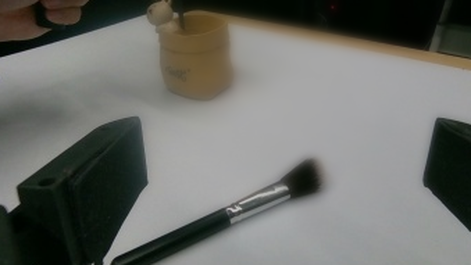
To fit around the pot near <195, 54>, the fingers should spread 7.9 centimetres.
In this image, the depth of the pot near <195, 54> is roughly 31.0 centimetres.
